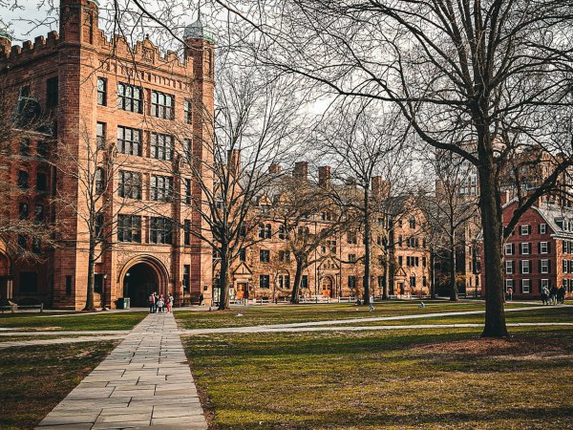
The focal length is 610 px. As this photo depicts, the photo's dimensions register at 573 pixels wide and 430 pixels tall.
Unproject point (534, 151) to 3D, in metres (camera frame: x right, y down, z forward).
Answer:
(10.10, -2.59, 24.72)

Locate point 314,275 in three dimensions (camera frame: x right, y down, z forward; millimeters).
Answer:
(3380, 7265, 72904)

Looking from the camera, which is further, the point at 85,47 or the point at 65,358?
the point at 85,47

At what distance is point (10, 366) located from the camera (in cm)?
1302

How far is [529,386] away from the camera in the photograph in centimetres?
982

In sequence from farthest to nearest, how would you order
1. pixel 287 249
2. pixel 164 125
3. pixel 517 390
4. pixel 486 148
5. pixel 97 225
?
pixel 287 249, pixel 97 225, pixel 164 125, pixel 486 148, pixel 517 390

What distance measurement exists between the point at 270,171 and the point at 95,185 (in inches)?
569

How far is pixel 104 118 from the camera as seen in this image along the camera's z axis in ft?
157

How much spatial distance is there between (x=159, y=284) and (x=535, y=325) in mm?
34174

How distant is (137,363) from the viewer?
1317 cm

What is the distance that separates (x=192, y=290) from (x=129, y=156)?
12.6 m

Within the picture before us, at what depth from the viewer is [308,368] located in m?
12.2

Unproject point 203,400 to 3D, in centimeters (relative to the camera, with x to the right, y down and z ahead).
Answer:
(-120, 270, 888)

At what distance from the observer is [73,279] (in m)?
44.9

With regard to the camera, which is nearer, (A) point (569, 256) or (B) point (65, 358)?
(B) point (65, 358)

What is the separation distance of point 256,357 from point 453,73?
968 cm

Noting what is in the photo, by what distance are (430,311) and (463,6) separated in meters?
23.0

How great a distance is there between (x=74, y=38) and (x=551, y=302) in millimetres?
45678

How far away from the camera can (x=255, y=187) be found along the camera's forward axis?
37.9 metres

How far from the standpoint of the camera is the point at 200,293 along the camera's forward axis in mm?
52460

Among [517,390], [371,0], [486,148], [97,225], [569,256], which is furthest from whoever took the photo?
[569,256]

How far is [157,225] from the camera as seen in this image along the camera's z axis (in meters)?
49.5

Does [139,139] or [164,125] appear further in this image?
[139,139]
